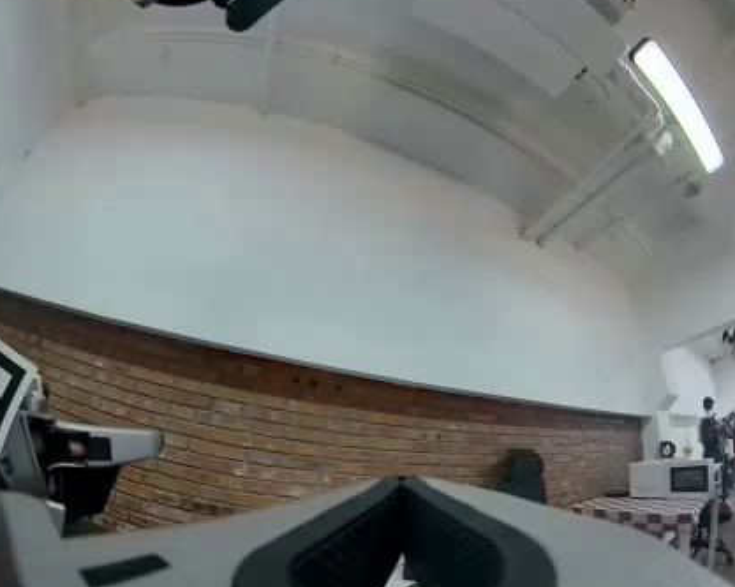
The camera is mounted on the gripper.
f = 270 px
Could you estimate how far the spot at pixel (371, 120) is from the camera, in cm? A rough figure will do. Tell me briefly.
The camera is 181 cm from the spot at pixel (371, 120).
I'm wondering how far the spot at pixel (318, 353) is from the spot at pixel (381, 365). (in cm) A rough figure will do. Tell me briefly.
My estimate is 27 cm.
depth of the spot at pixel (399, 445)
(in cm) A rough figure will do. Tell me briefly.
Its depth is about 107 cm.
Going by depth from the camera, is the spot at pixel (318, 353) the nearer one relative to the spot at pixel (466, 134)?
Yep.
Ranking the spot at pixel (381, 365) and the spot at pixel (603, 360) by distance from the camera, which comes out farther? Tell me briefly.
The spot at pixel (603, 360) sits farther back.
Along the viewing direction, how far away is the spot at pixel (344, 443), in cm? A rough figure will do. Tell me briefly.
Depth: 102 cm.
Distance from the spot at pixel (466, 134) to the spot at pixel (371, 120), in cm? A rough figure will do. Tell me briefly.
68 cm
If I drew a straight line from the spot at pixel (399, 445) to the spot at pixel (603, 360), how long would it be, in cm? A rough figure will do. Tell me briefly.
approx 181 cm
